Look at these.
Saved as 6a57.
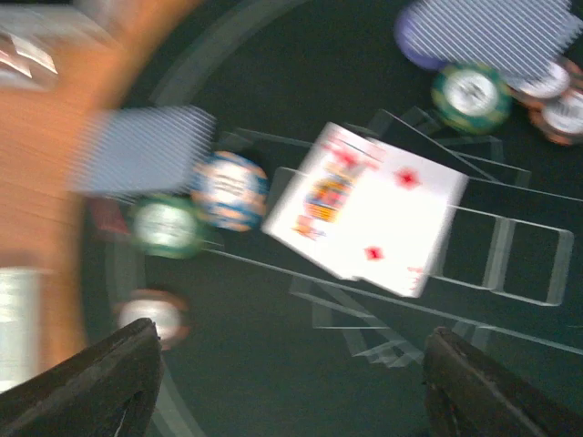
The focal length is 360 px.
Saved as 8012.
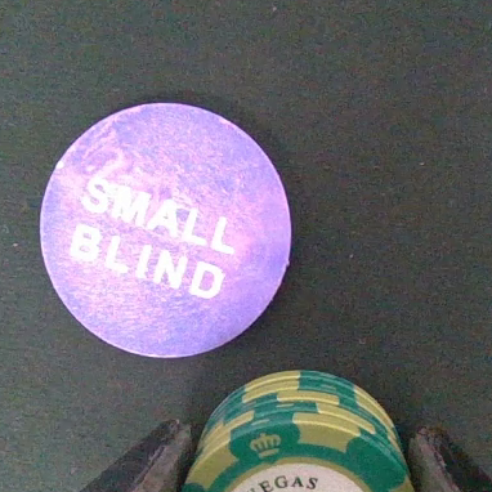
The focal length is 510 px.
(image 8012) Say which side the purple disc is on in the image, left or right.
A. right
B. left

B

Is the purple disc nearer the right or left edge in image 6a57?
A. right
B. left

A

